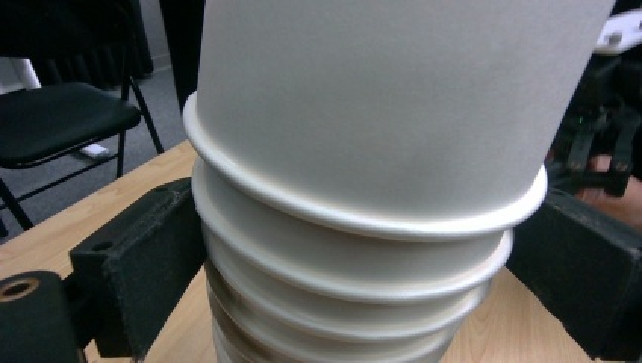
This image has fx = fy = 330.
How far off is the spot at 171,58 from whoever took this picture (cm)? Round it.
130 centimetres
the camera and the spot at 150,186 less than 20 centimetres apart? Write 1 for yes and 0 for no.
0
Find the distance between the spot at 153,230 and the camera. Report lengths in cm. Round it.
7 centimetres
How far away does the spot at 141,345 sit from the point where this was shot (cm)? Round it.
7 centimetres
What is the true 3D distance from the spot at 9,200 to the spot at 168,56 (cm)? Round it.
196 centimetres
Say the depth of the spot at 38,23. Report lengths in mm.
740 millimetres
